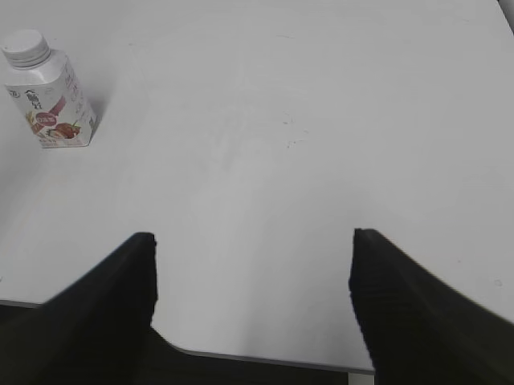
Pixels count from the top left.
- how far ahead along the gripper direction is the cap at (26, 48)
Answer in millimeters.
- 272 millimeters
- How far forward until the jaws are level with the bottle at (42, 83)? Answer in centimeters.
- 27.6 centimeters
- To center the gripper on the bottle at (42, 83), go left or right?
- left
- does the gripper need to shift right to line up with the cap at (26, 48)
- no
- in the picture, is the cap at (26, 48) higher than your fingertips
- yes
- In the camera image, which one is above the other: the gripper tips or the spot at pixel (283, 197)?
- the spot at pixel (283, 197)
